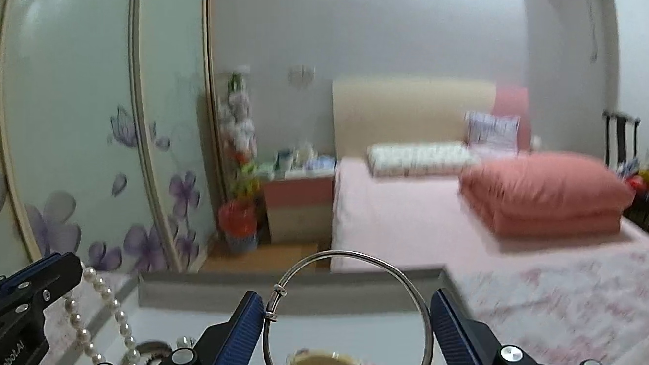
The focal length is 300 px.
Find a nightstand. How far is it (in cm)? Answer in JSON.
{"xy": [298, 201], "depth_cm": 187.1}
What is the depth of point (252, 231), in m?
1.879
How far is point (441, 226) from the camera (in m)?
1.119
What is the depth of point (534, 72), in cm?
185.5
